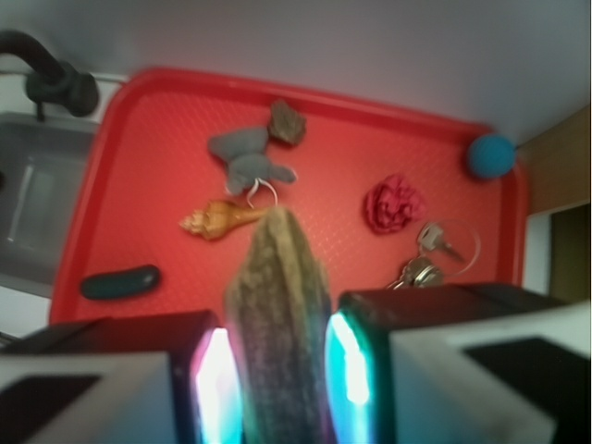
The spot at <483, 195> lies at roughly 0.289 meters from the camera.
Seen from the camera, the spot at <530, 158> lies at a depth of 0.284 meters.
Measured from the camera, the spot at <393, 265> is 0.275 meters away.
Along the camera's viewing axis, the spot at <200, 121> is 0.295 meters out.
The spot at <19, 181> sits 0.293 meters from the camera.
